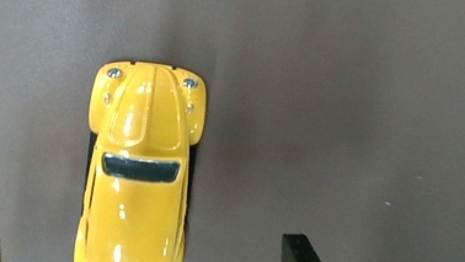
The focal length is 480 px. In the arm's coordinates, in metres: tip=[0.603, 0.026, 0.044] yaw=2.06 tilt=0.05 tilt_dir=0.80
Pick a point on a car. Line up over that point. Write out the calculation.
Car: pixel (137, 187)
Spot straight below the gripper: (144, 221)
Gap right in the picture ~ -0.002 m
Gap up in the picture ~ 0.013 m
Picture right, in the arm's axes = (cos(yaw), sin(yaw)) = (cos(2.06), sin(2.06)) = (-0.470, 0.883)
Picture up, in the arm's axes = (-sin(yaw), cos(yaw)) = (-0.883, -0.470)
Move = gap right * picture right + gap up * picture up = -0.002 * (-0.470, 0.883) + 0.013 * (-0.883, -0.470) = (-0.011, -0.008) m
Goal = tip + move = (0.603, 0.026) + (-0.011, -0.008) = (0.592, 0.018) m
Distance to move = sqrt((-0.011)**2 + (-0.008)**2) = 0.014 m
Lined up before the move (within 0.02 m)? 0.014 < 0.02, so yes
